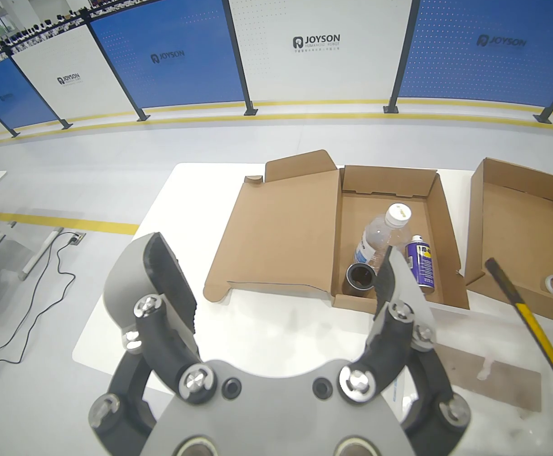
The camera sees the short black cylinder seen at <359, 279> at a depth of 1.2 ft.
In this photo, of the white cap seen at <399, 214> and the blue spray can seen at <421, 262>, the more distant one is the blue spray can.
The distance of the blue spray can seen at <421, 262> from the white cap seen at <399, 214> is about 0.5 ft.
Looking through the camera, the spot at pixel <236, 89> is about 7.8 ft away.
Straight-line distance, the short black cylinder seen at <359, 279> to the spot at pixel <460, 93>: 8.6 ft.
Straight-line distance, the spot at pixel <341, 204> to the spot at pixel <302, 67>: 7.0 ft.
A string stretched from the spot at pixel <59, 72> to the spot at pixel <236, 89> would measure 7.4 ft.
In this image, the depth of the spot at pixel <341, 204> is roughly 1.7 ft.
